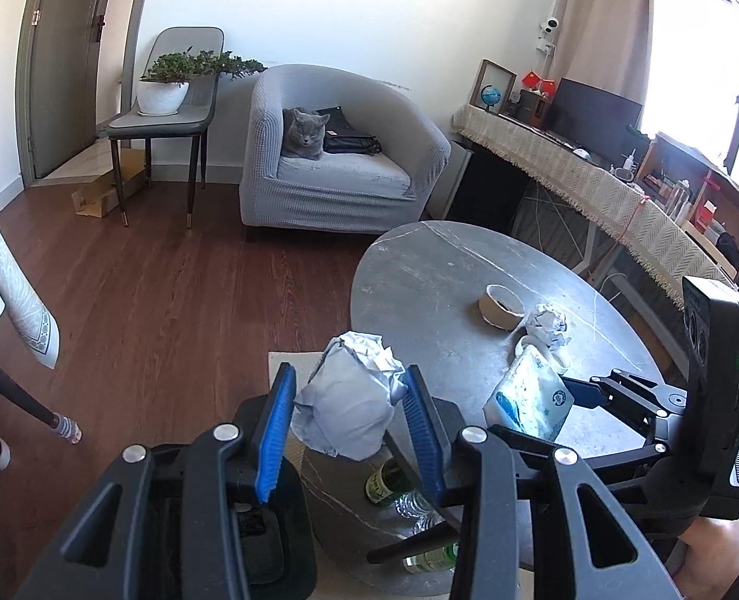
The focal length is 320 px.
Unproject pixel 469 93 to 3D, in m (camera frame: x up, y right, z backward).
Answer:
(1.139, 0.581, -1.457)

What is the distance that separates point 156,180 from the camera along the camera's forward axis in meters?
1.329

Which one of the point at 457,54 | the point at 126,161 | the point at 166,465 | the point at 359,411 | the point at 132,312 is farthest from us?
the point at 457,54

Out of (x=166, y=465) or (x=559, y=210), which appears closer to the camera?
(x=166, y=465)

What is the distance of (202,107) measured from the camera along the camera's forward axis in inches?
40.91

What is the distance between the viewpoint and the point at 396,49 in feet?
4.018

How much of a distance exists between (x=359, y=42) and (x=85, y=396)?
173.3cm

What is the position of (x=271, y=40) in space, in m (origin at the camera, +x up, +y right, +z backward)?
(1.184, -0.427, -1.058)

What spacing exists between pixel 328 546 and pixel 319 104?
5.002 feet

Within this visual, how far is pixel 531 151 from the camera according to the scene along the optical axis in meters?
1.125

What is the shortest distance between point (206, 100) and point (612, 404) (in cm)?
154.5

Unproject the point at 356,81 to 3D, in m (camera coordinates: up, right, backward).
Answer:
(1.011, -0.044, -1.236)

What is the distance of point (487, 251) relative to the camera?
0.422 meters

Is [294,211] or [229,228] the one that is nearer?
[294,211]

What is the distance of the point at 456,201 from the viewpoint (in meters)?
1.616

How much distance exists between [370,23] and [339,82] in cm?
37.3

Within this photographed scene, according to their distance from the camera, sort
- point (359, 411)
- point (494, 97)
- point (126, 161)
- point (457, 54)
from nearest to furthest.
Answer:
point (359, 411) < point (126, 161) < point (457, 54) < point (494, 97)

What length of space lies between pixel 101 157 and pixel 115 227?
3.554 feet

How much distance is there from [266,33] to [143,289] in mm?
1228

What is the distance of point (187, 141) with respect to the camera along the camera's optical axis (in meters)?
1.266

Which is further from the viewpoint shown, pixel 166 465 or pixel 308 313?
pixel 308 313

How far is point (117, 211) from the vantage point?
1071mm

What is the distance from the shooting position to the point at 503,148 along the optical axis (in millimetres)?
1279
